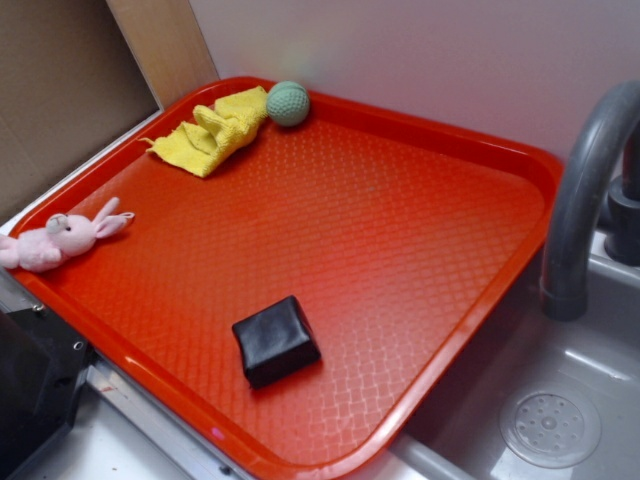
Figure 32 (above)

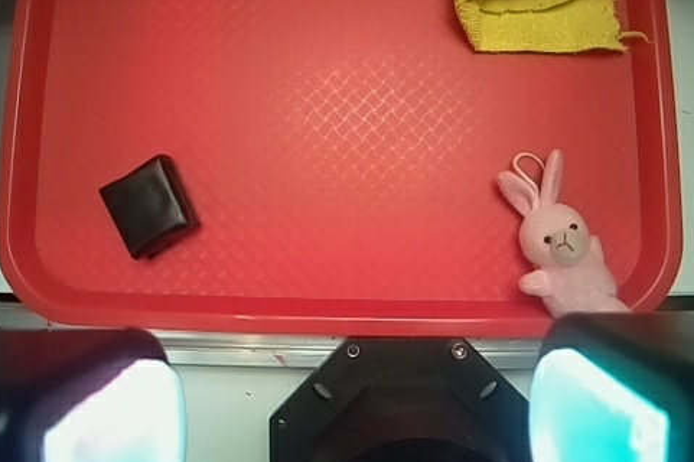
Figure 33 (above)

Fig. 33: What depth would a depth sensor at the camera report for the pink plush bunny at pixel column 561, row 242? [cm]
26.7
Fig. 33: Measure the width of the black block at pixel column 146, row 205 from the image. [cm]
4.6
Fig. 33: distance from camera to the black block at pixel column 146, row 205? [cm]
28.0
